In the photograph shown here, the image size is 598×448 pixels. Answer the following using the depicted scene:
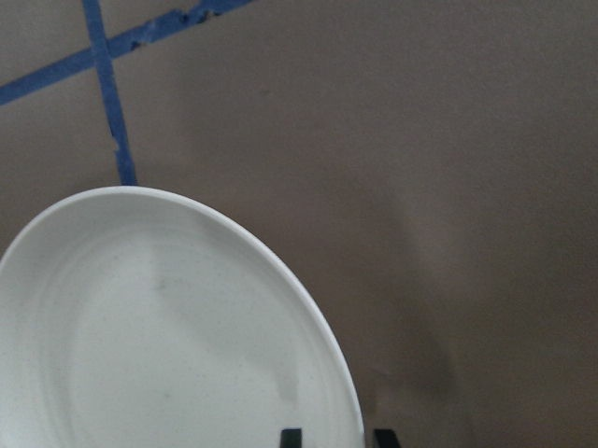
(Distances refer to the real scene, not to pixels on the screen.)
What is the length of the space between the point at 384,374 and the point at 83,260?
0.153 meters

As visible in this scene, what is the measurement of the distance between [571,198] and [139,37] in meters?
0.191

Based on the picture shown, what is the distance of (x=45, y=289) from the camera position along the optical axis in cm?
22.0

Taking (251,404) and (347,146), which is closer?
(347,146)

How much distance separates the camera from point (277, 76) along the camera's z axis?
0.583ft

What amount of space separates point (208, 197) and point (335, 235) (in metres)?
0.061

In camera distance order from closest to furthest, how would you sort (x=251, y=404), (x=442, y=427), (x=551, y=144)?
(x=551, y=144) → (x=442, y=427) → (x=251, y=404)

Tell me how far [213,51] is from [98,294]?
0.433ft

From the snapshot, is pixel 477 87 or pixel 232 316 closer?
pixel 477 87

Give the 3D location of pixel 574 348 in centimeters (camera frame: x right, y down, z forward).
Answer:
(9.5, 4.4, 15.0)

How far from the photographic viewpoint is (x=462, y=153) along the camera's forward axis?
156 millimetres

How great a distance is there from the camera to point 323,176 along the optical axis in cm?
17.5

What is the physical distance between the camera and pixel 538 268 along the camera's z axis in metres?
0.151

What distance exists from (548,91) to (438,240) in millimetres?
62

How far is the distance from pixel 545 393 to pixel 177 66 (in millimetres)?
199

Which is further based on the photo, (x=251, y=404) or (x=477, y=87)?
(x=251, y=404)

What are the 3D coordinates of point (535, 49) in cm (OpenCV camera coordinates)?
(7.9, -5.8, 14.5)

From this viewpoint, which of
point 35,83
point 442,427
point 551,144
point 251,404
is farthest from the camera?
point 35,83

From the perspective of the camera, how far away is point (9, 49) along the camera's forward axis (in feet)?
0.751

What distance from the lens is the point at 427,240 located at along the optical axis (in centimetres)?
16.4

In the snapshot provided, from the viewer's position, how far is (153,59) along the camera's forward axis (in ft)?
0.650

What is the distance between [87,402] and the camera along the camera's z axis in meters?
0.229

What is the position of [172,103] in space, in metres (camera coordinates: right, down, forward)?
(-0.058, -0.054, 0.197)
